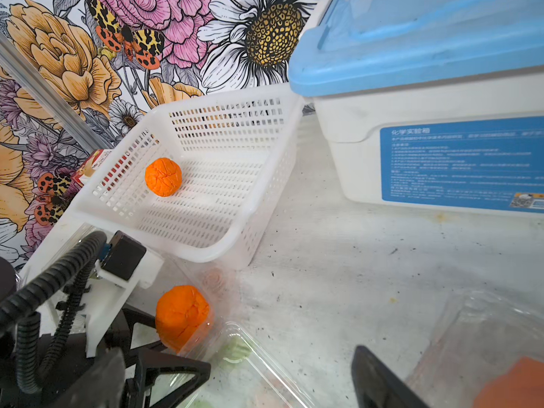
Query: With col = 1 - int(2 * x / width), which index would the container seen at 450,74 get, column 1 or column 0?
Result: column 0
Query: Which way should I slide the crop box to centre the orange seen at 163,177, left or right?
Result: left
Query: Would a small rightward shift of the gripper, as seen by the wrist camera, take it toward or away from the orange seen at 163,177?
Result: away from
Query: Is the left half of the image free of the container seen at 450,74?
Result: yes
